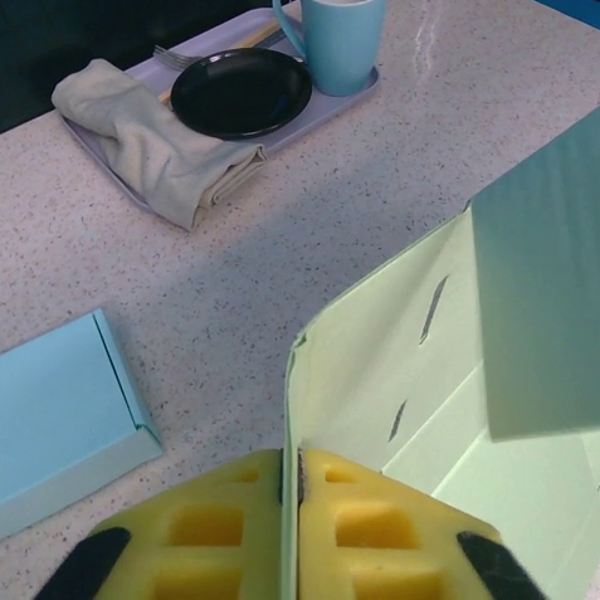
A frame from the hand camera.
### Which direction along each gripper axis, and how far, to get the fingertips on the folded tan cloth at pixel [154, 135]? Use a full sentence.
My fingers reach the folded tan cloth at pixel [154, 135] once I move 0.127 metres to the left, 0.003 metres up and 0.389 metres forward.

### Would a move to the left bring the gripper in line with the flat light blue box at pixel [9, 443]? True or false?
True.

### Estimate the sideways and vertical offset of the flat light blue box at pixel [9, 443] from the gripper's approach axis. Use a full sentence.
Move the gripper 0.177 metres to the left and 0.147 metres down.

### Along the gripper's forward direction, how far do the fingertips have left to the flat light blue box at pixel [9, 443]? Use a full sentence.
In the gripper's forward direction, the gap from the tips to the flat light blue box at pixel [9, 443] measures 0.159 metres.

